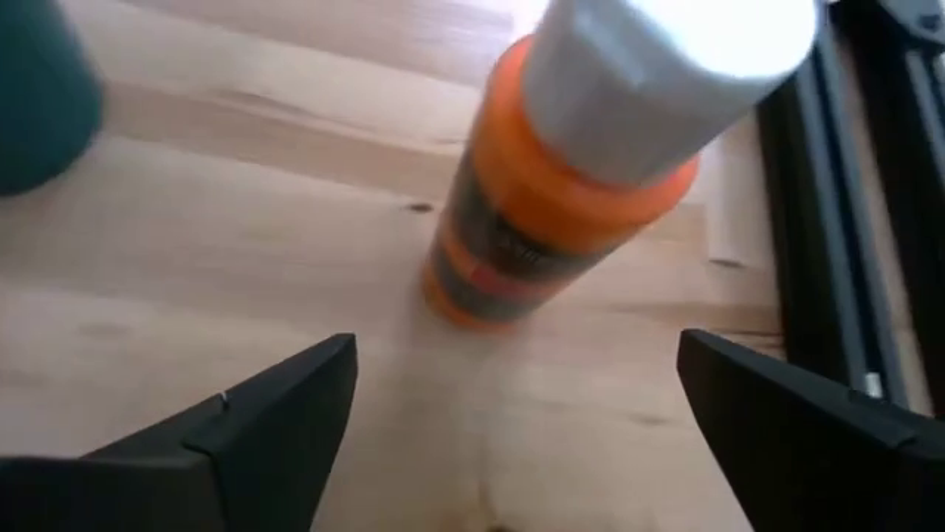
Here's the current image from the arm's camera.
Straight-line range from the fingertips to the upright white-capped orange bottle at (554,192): 2.0 in.
